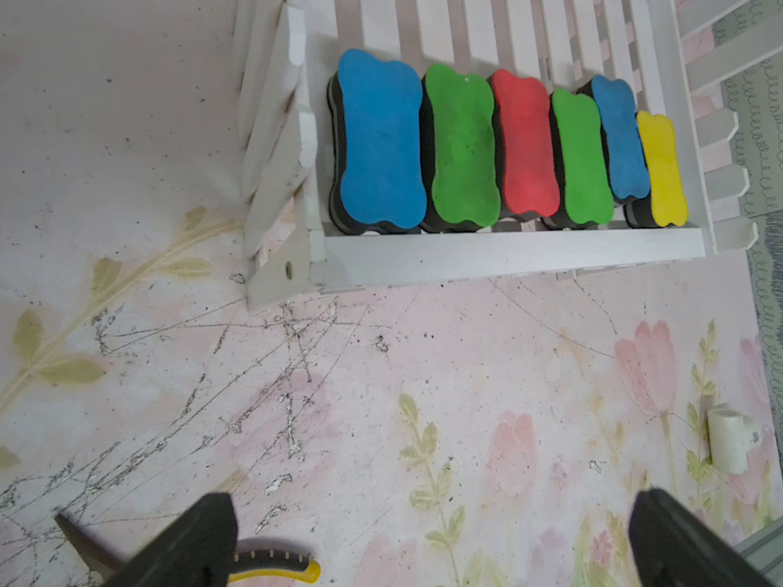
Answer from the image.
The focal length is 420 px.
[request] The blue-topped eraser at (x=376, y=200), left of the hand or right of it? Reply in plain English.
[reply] Horizontally, the blue-topped eraser at (x=376, y=200) is offset from the gripper to the left.
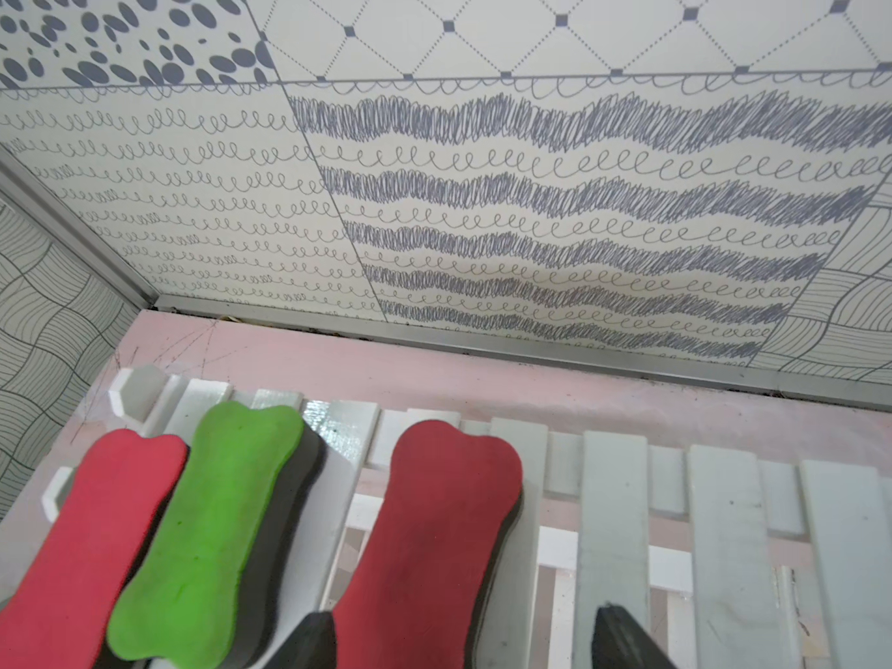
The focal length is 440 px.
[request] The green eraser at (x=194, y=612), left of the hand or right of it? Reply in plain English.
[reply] Horizontally, the green eraser at (x=194, y=612) is offset from the gripper to the left.
